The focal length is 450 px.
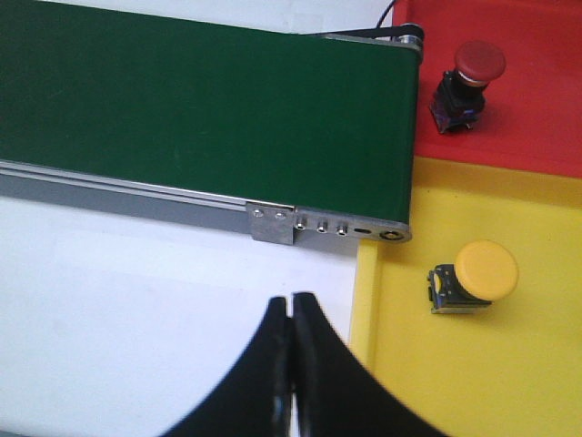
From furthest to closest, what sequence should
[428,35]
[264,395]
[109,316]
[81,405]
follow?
[428,35], [109,316], [81,405], [264,395]

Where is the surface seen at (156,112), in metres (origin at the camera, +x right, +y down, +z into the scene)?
(-0.097, -0.070, 0.331)

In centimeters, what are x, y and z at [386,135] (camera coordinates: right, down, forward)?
(7.1, -5.3, 32.4)

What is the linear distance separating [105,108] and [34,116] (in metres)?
0.051

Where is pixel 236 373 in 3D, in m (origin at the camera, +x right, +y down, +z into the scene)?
(-0.009, 0.029, 0.079)

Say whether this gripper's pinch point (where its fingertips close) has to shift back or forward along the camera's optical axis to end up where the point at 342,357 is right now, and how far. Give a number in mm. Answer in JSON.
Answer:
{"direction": "back", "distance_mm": 34}

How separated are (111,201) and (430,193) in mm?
269

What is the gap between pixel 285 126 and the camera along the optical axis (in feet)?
1.073

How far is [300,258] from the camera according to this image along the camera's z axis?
0.361 meters

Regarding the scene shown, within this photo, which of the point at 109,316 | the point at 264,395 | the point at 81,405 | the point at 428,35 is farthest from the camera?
the point at 428,35

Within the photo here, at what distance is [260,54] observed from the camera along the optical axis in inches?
13.88

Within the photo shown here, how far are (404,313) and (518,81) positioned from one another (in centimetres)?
25.4

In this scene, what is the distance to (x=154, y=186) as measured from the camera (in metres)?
0.308

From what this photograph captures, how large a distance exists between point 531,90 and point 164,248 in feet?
1.193

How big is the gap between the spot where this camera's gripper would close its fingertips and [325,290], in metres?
0.238

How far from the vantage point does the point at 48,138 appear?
32.1 centimetres

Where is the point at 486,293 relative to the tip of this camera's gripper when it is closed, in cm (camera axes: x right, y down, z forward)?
(11.6, 1.9, 15.2)

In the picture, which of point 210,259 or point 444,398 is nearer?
point 444,398

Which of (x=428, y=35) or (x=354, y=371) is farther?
(x=428, y=35)

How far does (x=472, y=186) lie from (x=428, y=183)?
3.5 centimetres

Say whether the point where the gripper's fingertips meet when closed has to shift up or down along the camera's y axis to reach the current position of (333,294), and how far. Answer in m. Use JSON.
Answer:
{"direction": "down", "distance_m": 0.035}

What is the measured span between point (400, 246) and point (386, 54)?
15.2cm

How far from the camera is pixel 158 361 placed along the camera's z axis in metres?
0.327

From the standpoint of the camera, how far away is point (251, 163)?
0.315 m

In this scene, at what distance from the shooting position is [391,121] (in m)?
0.329

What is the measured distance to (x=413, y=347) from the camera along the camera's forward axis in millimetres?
331
